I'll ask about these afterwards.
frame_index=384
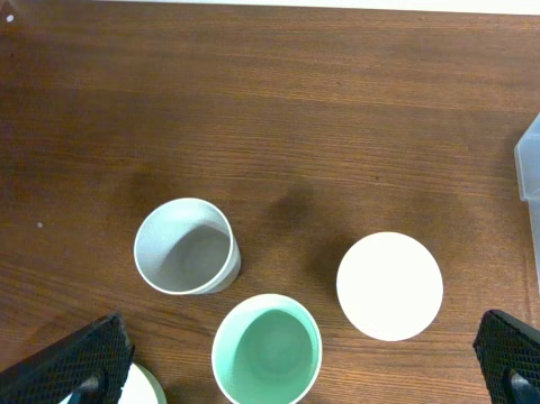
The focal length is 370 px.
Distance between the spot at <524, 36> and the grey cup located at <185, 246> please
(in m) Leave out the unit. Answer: 0.469
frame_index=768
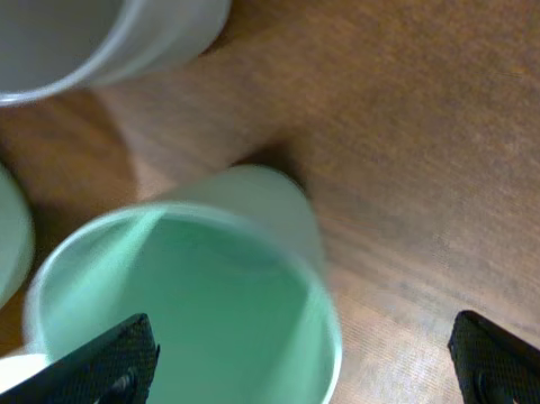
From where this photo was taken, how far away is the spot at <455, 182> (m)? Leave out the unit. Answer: 0.149
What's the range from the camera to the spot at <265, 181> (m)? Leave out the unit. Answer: 0.132
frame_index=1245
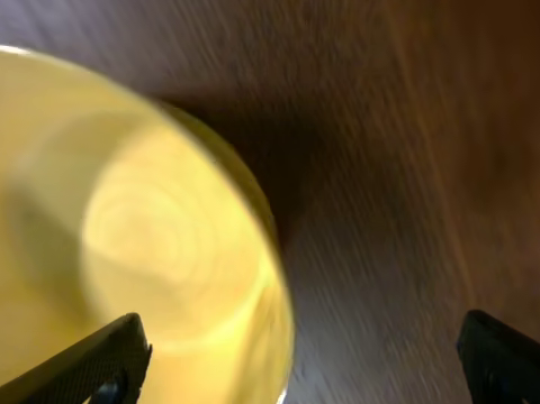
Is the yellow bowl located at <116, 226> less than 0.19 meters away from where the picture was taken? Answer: Yep.
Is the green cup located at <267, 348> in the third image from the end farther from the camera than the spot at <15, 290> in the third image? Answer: Yep.
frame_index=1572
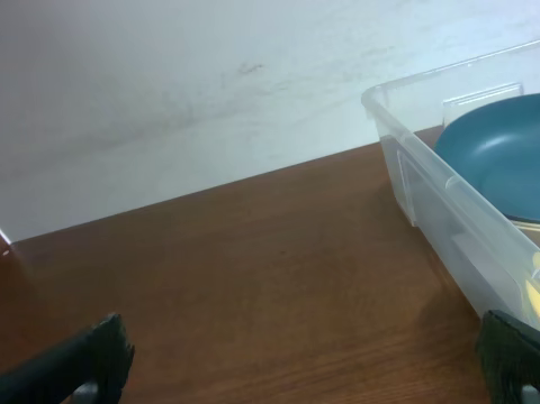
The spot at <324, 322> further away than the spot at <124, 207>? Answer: Nope.
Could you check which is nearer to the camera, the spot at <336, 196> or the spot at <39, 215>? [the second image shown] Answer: spot at <336, 196>
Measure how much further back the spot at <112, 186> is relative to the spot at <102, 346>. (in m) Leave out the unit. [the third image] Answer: 0.051
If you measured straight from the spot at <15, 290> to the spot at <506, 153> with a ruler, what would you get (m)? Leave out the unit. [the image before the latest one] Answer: 0.170
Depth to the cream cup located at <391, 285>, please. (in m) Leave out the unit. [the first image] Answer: 0.257
